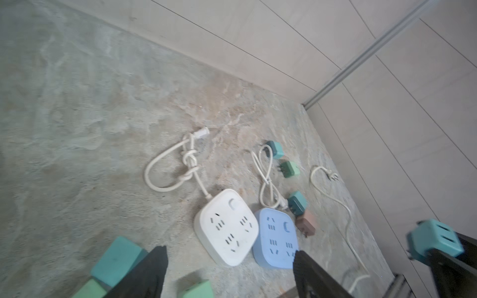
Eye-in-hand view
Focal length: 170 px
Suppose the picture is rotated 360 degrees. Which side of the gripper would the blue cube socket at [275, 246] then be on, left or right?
Right.
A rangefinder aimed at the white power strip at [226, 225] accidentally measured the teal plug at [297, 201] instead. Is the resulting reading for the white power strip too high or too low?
Too high.
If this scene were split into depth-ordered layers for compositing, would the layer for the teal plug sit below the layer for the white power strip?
Yes.
